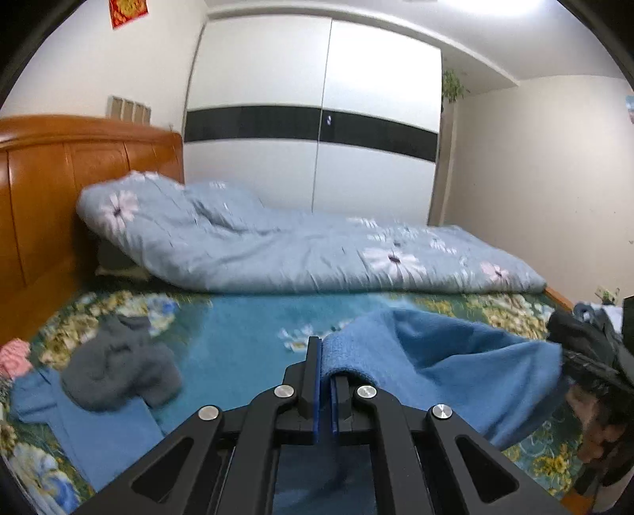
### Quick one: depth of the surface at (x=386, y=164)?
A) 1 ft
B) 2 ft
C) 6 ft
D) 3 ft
C)

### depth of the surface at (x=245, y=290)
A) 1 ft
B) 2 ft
B)

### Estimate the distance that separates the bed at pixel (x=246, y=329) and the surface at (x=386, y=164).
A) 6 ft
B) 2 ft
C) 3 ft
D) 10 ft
A)

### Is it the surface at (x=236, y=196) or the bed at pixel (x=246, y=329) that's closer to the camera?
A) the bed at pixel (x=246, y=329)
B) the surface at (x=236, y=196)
A)

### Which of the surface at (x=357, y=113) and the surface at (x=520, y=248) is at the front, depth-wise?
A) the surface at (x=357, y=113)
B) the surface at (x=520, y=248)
A)

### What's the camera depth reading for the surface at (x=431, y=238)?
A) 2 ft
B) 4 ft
B)

